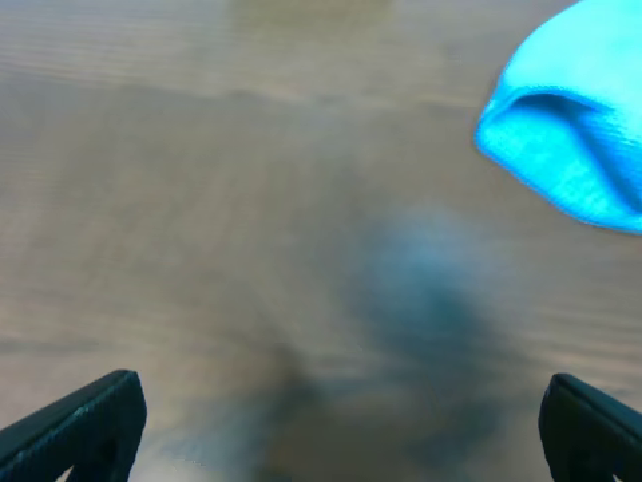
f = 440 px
Which one is farther, camera-wise: pixel (546,338) or pixel (343,142)?
Pixel (343,142)
How much distance separates the camera from pixel (270,265), in m?
0.230 meters
I'd like the distance from the camera to pixel (195,392). Report lengths in m.
0.196 meters
Not the pixel distance, the real one: how far is pixel (195,392) from pixel (546,338), in m?
0.168 meters
I want to know how far pixel (380,131) is from the camera. Report lengths in m.
0.282 meters
how far apart pixel (380,131) and pixel (270,265)
Report lengths in m.
0.119 meters
Which is farther from the spot the photo was taken from, pixel (278,328) or pixel (86,103)?
Pixel (86,103)
